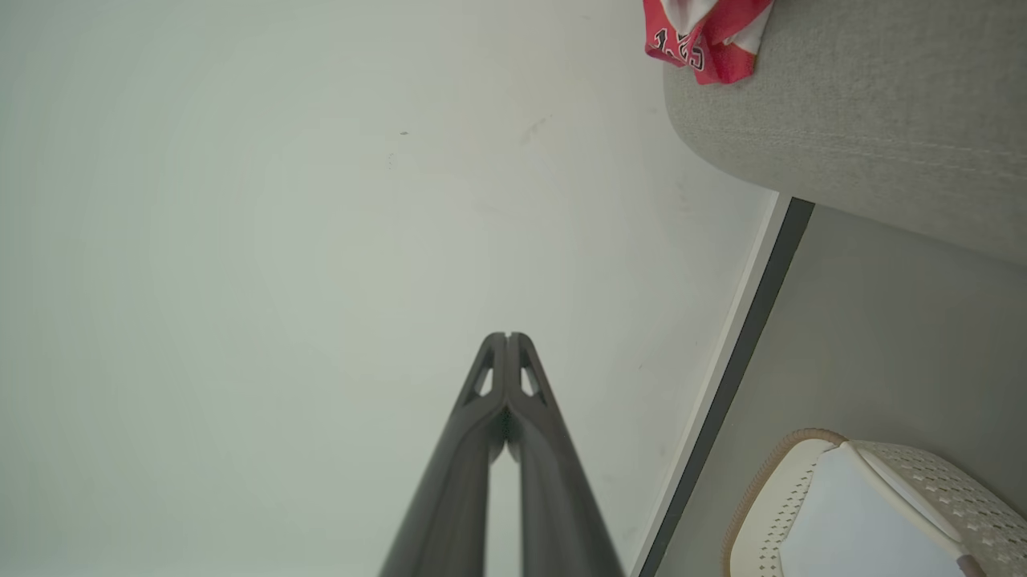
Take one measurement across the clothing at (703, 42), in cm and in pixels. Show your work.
Actual span ≈ 7.2 cm
Edge pixels: (645, 42), (760, 42)
Apparent span = 760 - 645 = 115 px
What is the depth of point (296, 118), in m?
0.486
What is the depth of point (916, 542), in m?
0.338
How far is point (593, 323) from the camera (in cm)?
64.6
